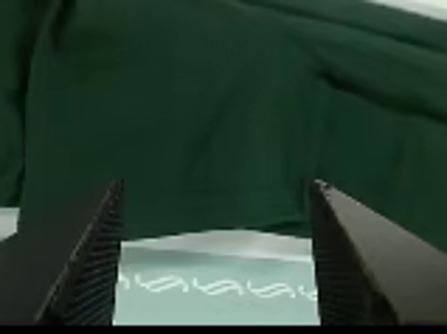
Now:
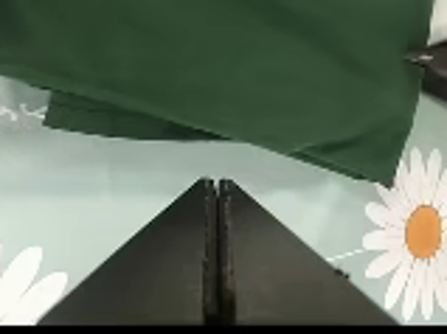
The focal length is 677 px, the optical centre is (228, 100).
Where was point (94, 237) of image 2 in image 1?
out of view
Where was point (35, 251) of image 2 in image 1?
out of view
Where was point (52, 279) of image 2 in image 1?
out of view
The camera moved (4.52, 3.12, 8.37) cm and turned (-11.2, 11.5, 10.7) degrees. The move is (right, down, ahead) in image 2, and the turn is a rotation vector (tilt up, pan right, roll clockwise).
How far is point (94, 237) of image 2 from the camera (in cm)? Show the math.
Match in image 1: out of view, so can't triangulate
Depth by eye ≈ 34.5 cm
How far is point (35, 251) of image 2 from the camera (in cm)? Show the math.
Match in image 1: out of view, so can't triangulate
Depth by eye ≈ 32.9 cm
